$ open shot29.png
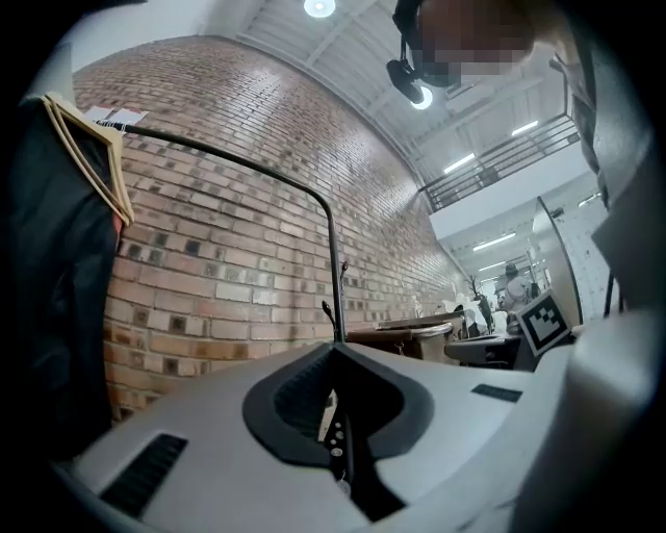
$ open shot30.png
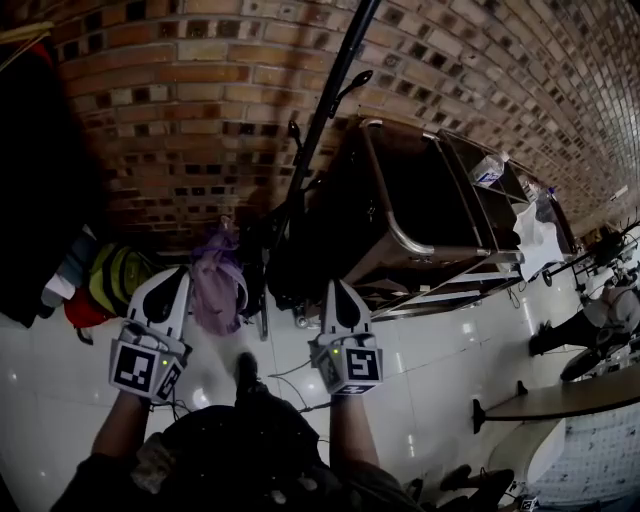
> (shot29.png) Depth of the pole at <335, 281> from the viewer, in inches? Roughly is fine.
It's about 18in away.
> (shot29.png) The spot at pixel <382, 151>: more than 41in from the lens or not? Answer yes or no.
yes
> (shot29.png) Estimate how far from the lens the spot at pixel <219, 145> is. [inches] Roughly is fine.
The spot at pixel <219, 145> sits about 21in away.
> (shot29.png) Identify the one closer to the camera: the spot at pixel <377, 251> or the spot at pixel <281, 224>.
The spot at pixel <281, 224> is in front.
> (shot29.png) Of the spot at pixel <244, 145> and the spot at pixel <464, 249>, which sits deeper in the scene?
The spot at pixel <464, 249> is more distant.
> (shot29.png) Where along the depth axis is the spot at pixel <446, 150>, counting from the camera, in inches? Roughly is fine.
The spot at pixel <446, 150> sits about 153in away.
